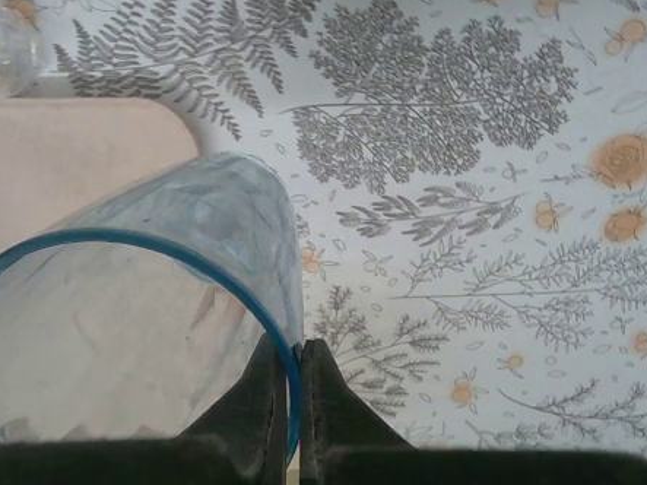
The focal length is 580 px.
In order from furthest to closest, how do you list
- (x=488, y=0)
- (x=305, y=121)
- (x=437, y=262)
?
(x=437, y=262) > (x=305, y=121) > (x=488, y=0)

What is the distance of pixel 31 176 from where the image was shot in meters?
0.360

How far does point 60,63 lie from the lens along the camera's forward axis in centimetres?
33.8

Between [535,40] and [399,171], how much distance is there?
0.099 m

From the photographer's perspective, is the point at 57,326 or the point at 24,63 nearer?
the point at 57,326

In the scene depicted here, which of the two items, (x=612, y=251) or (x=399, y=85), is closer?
(x=399, y=85)

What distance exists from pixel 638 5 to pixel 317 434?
0.313 m

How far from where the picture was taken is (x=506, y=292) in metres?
0.363

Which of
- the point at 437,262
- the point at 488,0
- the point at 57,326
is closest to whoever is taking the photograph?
the point at 57,326

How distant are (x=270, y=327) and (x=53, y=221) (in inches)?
11.73

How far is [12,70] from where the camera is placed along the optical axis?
309 millimetres

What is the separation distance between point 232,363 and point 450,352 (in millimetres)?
238

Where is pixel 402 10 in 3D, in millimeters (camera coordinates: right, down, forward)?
(42, -123, 314)

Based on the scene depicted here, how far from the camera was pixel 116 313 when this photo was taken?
180mm

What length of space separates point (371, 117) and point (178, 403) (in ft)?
0.711

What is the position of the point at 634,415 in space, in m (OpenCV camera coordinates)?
(0.209, 0.117, 0.384)

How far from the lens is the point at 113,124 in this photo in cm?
34.3

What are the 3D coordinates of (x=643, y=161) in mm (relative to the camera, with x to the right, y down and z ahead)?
(180, -45, 329)

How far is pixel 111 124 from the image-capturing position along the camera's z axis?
344 mm

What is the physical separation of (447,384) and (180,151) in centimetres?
23.2

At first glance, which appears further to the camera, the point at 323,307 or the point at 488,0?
the point at 323,307

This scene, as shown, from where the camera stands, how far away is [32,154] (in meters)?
0.355

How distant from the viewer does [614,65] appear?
314mm
